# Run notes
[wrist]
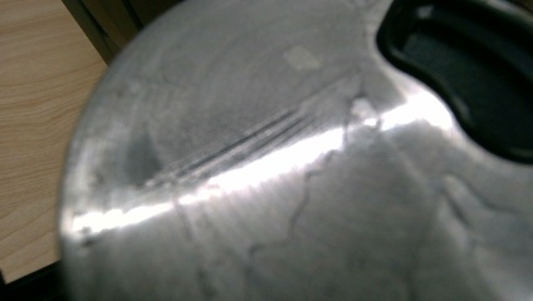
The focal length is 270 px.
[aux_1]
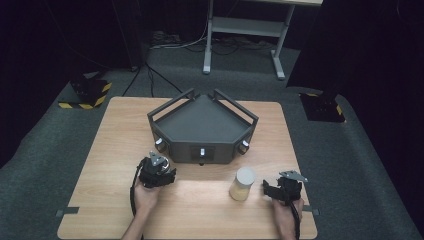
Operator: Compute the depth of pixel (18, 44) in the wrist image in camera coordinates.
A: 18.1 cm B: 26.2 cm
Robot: A: 18.1 cm
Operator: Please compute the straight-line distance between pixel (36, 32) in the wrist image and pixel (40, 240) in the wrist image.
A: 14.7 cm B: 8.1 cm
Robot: A: 14.7 cm
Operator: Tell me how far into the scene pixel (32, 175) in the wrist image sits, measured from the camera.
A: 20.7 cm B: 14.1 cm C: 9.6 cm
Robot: B: 14.1 cm
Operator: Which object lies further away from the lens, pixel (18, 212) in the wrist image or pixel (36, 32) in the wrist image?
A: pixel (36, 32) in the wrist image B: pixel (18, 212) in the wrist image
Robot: A: pixel (36, 32) in the wrist image
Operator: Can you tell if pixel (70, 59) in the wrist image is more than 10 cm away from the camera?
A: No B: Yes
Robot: B: Yes
